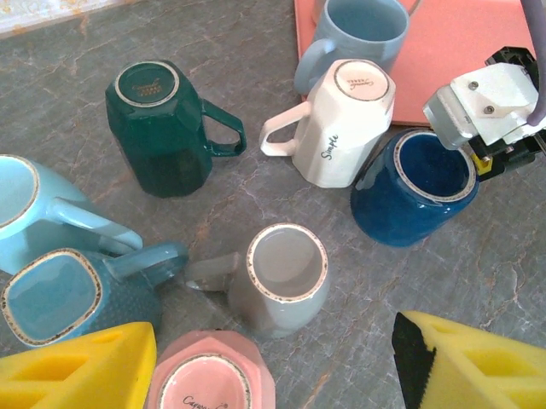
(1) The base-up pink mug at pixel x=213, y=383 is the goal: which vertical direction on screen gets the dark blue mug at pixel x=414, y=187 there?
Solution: down
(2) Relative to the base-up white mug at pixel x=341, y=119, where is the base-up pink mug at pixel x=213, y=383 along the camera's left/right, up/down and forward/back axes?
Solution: 8.8 cm left, 16.2 cm down, 10.0 cm back
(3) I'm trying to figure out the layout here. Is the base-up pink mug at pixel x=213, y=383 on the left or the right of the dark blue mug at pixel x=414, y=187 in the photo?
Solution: left
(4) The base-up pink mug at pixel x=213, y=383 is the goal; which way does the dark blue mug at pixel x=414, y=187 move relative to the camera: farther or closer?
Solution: closer
